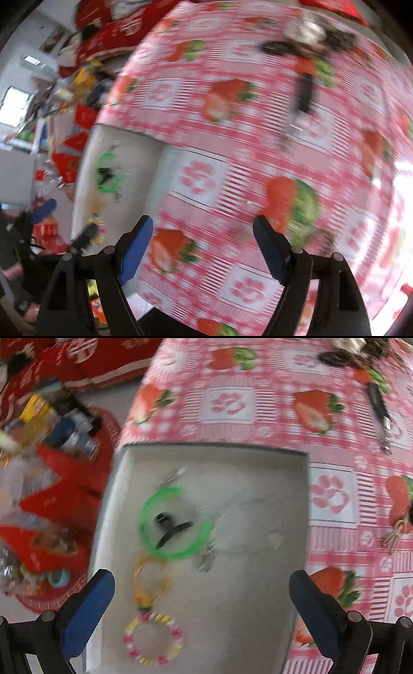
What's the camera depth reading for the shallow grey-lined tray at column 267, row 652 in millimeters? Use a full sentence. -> Measured from the camera, the shallow grey-lined tray at column 267, row 652 is 168 mm away.
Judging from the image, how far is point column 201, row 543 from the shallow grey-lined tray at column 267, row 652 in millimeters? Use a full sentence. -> The Euclidean distance from point column 201, row 543 to the shallow grey-lined tray at column 267, row 652 measures 135 mm.
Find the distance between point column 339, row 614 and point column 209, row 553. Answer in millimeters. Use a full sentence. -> From point column 339, row 614 to point column 209, row 553 it is 153 mm.
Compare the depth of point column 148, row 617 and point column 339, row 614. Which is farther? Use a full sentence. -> Of the two, point column 148, row 617 and point column 339, row 614, the farther is point column 148, row 617.
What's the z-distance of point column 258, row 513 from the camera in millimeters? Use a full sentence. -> The distance between the camera and point column 258, row 513 comes out to 212 mm.
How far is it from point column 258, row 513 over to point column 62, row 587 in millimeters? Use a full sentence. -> Taking depth into account, point column 258, row 513 and point column 62, row 587 are 563 mm apart.
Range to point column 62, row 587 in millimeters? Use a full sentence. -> The z-distance from the camera to point column 62, row 587 is 459 mm.
